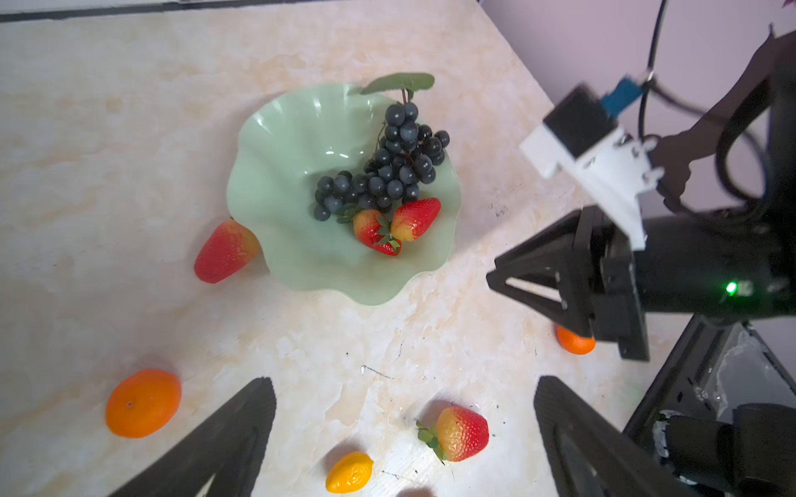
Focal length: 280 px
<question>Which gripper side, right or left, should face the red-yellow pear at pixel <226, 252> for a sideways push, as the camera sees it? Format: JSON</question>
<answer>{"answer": "left"}</answer>
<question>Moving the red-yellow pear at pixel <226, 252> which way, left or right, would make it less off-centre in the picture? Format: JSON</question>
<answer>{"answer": "right"}</answer>
